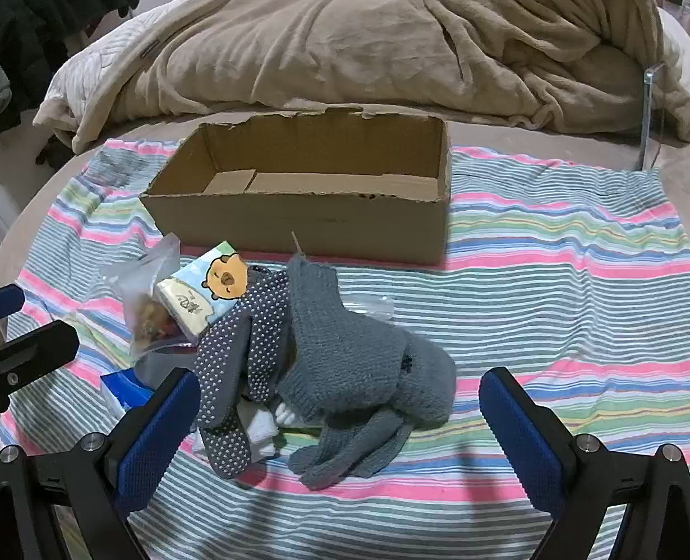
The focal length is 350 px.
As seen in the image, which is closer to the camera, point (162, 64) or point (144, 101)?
point (162, 64)

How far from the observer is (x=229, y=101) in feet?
1.77

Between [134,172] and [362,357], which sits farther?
[134,172]

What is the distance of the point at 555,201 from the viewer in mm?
298

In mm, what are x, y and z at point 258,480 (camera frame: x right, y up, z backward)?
(-51, -121, -178)

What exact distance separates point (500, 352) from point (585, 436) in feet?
0.48

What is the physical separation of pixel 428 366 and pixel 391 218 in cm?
10.1

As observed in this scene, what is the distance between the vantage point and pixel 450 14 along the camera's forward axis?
0.37m

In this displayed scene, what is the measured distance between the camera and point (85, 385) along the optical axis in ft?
0.62

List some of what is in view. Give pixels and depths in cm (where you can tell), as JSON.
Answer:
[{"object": "cartoon animal", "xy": [228, 277], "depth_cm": 22.9}, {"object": "clear snack bag", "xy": [151, 306]}, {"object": "rumpled tan blanket", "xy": [400, 26], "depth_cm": 39.2}, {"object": "blue tissue pack", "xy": [125, 390], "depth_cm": 17.5}, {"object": "striped cloth", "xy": [569, 262], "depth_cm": 23.0}, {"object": "dotted grey sock", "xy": [232, 362], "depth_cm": 17.1}]

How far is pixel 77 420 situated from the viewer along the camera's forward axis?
0.17m

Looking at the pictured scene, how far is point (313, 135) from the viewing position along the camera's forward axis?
1.032 ft

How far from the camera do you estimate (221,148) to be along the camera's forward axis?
34.4 cm

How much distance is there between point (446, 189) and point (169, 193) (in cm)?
25.0

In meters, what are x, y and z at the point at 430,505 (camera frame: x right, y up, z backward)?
(0.041, -0.109, -0.137)

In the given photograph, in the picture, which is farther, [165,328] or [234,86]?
[234,86]

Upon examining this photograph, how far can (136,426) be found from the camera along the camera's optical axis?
7.4 centimetres

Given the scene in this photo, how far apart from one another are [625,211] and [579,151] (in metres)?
0.17
